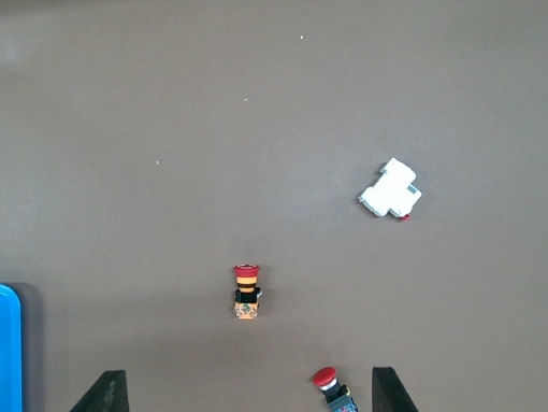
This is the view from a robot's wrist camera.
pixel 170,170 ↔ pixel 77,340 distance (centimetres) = 30.3
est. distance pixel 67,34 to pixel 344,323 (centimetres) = 62.3
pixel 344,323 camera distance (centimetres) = 62.4
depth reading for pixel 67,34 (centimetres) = 66.3
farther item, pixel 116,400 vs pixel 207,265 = pixel 207,265
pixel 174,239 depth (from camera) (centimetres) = 64.1
